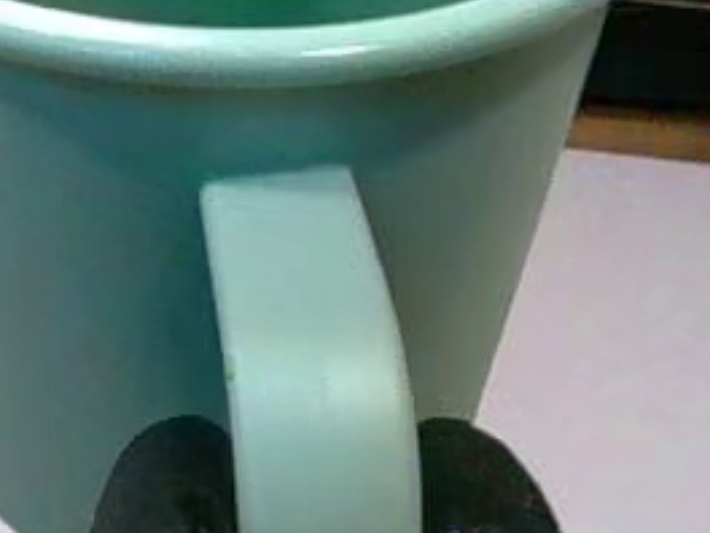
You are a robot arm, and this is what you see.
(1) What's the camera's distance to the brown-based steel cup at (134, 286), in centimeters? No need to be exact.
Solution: No brown-based steel cup in view, so I can't say.
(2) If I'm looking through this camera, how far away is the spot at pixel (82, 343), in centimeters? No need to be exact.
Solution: 10 cm
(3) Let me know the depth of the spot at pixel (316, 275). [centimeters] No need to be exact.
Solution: 8 cm
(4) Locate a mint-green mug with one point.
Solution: (224, 103)
